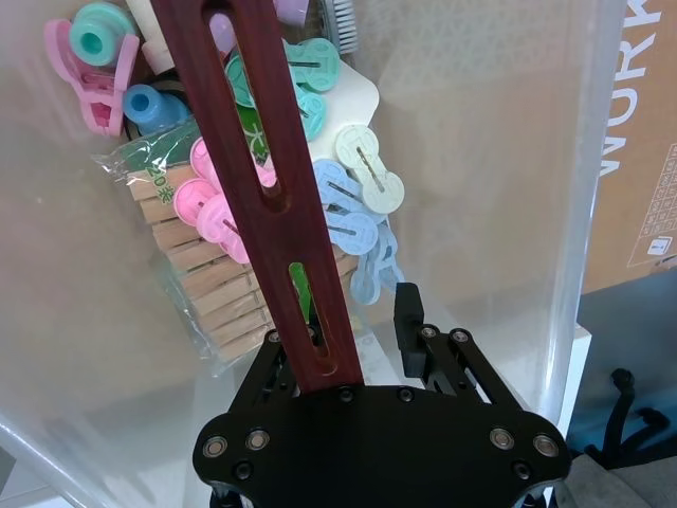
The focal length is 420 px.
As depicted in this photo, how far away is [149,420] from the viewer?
329 mm

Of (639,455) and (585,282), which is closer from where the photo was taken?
(585,282)

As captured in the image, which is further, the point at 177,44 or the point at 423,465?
the point at 423,465

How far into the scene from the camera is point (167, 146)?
0.681ft

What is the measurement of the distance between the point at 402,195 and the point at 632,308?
1.412 metres

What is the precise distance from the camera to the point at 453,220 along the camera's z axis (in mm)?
311

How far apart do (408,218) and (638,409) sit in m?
1.842

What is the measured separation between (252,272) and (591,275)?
32.6 centimetres

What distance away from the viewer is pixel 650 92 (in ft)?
0.993

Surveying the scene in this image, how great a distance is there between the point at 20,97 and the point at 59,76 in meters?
0.023

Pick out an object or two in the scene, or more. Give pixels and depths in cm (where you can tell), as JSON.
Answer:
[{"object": "handle", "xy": [255, 159]}, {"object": "basket wall", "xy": [497, 159], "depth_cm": 29.6}]

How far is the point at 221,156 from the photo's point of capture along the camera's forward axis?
0.090 metres

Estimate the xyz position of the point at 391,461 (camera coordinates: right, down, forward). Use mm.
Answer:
(14, 52, 103)

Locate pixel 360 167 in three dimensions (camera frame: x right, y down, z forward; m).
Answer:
(0.013, -0.049, 0.235)

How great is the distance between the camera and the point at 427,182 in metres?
0.289

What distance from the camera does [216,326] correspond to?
0.254m

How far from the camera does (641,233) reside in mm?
378

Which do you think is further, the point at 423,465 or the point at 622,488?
the point at 622,488
